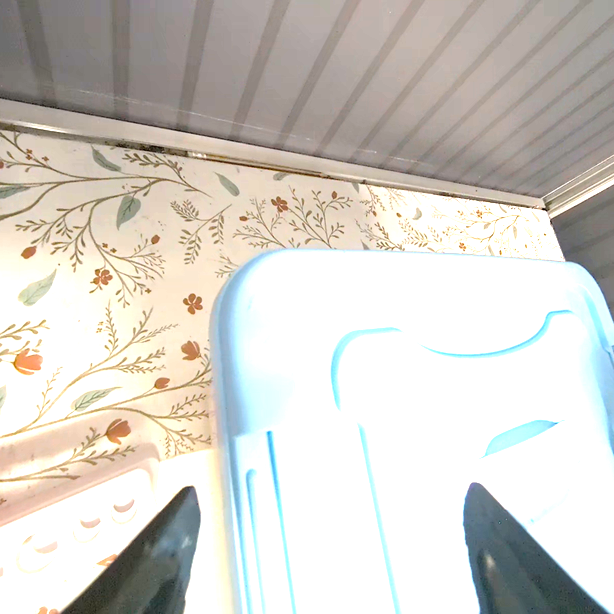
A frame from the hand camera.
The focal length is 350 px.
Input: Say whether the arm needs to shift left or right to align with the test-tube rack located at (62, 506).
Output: The answer is left.
